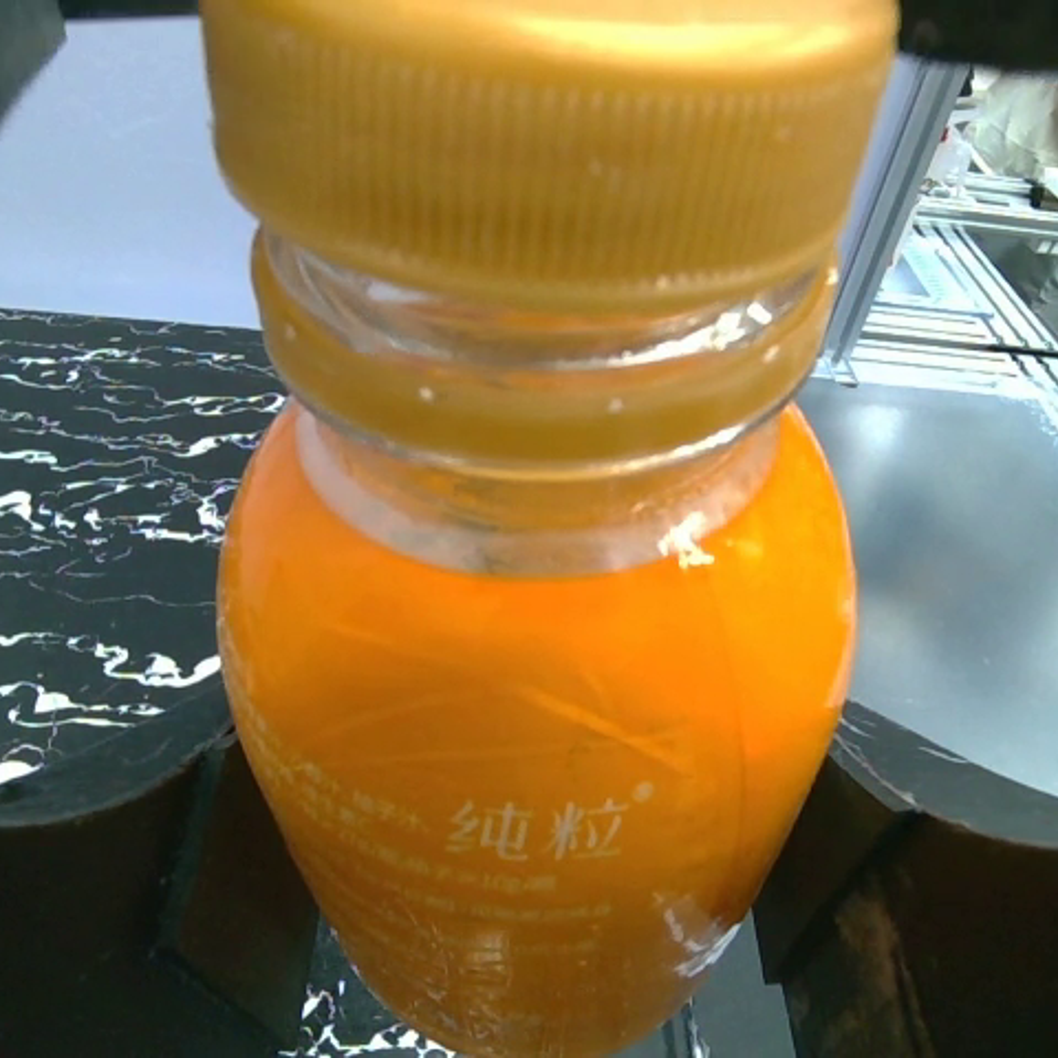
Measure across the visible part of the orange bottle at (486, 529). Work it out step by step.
Actual size ~ 5.7 cm
Edges: (230, 529), (845, 529)
Size in the image = 845 - 230 = 615 px
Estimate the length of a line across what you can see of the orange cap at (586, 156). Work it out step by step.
Actual size ~ 3.9 cm
Edges: (221, 156), (860, 156)
Size in the image = 860 - 221 = 639 px
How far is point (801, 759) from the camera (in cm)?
7.8
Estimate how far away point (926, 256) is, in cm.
109.4
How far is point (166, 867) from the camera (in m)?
0.076
